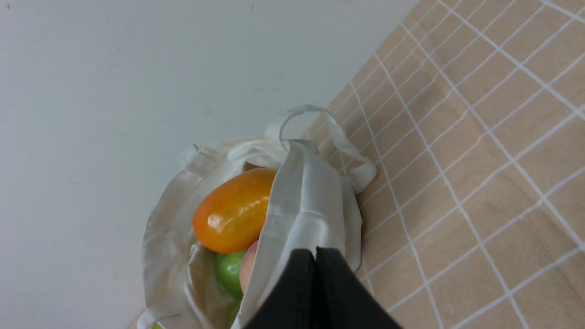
<question>If I'm looking through this camera, how far away is the bag located at column 306, row 201? Use inches.</question>
<answer>13.4 inches</answer>
<question>Between pixel column 255, row 187 and pixel column 170, row 29, which is further from where the shot was taken?</question>
<answer>pixel column 170, row 29</answer>
<question>For pixel column 61, row 22 and the mango located at column 233, row 210, whose distance to the camera is larger?</question>
<answer>pixel column 61, row 22</answer>
